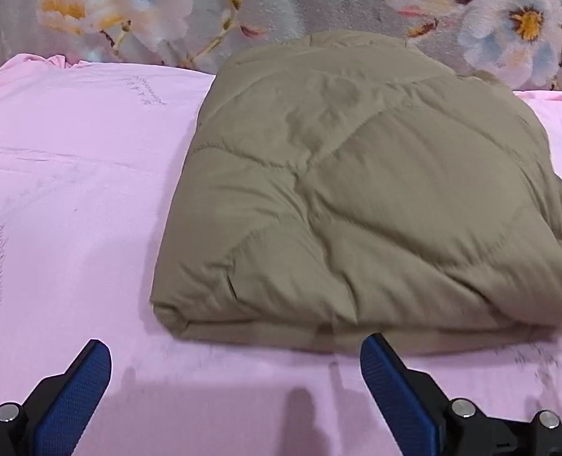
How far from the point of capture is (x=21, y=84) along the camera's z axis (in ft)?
1.129

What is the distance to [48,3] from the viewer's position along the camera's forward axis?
0.371 meters

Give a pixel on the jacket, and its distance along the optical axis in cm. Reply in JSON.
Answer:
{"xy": [379, 194], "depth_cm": 13.6}

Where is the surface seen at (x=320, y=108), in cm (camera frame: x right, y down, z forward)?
(2.2, -6.3, 17.4)

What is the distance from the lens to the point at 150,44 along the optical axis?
0.450m

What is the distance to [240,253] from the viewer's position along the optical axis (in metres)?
0.138

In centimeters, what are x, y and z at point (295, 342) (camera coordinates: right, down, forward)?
(0.7, 4.9, 14.3)

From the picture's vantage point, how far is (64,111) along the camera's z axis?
1.033 feet

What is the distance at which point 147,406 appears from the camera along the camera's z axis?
5.12 inches

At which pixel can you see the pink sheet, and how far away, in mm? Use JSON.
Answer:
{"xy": [22, 227], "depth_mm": 221}

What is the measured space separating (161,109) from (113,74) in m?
0.129

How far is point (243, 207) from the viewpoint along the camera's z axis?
0.488 feet

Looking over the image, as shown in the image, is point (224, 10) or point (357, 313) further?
point (224, 10)

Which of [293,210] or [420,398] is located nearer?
[420,398]

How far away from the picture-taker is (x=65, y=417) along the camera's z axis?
6.6cm

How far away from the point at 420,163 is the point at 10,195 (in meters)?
0.322

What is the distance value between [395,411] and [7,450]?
3.89 inches

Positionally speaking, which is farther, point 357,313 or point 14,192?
point 14,192

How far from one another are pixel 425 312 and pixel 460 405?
5.8 cm
